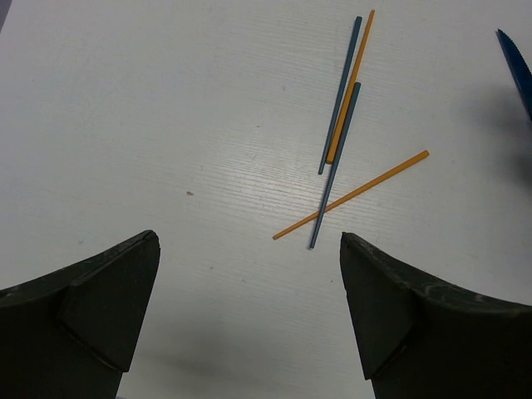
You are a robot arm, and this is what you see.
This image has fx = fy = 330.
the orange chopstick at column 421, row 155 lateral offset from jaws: Right 0.176 meters
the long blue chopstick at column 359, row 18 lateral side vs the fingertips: Right
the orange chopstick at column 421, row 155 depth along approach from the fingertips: 0.175 meters
